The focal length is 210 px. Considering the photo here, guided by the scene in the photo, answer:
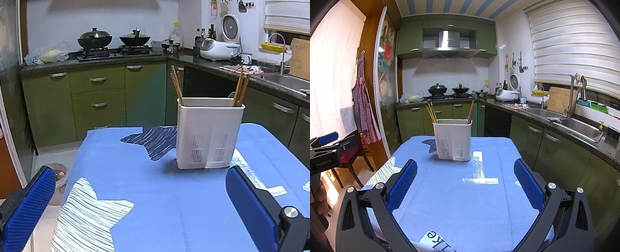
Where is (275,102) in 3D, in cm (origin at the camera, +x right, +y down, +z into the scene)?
(61.1, -10.7, 91.8)

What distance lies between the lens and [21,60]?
4.822 feet

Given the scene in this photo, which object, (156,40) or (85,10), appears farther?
(156,40)

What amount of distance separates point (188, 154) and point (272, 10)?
5.254 ft

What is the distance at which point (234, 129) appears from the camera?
442 mm

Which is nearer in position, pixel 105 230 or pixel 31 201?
pixel 31 201

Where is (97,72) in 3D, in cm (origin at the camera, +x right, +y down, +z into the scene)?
(-46.8, -43.6, 162.2)

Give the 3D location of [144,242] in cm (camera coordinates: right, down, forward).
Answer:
(-1.4, 19.2, 30.4)

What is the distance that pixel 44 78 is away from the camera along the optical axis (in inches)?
57.09

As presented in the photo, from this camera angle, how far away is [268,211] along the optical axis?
0.073 metres

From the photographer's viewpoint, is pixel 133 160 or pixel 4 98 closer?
pixel 133 160

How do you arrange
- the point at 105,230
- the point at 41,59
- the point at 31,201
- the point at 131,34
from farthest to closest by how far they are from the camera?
the point at 131,34 > the point at 41,59 > the point at 105,230 > the point at 31,201

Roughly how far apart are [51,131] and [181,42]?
172.6cm

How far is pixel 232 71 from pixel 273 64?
485 millimetres

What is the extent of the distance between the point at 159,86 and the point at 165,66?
19.7 centimetres

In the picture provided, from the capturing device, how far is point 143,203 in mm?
387

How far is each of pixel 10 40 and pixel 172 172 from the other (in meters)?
1.441

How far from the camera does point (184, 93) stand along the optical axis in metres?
1.697

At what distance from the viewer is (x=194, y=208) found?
37.3 cm

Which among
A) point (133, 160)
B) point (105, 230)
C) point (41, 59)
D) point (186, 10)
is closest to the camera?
point (105, 230)

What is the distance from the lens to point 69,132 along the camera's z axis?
1.749 metres

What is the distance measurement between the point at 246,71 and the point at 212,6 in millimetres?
1104

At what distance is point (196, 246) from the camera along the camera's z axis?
293mm
